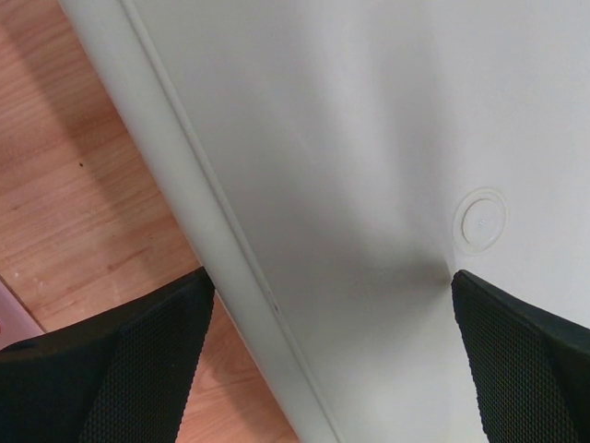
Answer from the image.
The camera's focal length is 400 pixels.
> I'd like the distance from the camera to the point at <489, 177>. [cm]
Roughly 13.9 centimetres.
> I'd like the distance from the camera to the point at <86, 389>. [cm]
Roughly 7.7 centimetres.
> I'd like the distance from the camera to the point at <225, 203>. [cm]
Roughly 11.6 centimetres.
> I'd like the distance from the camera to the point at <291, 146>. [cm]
Roughly 11.7 centimetres.
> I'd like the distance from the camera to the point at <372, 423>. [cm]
Roughly 15.4 centimetres.
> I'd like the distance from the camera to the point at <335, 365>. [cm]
Roughly 14.1 centimetres.
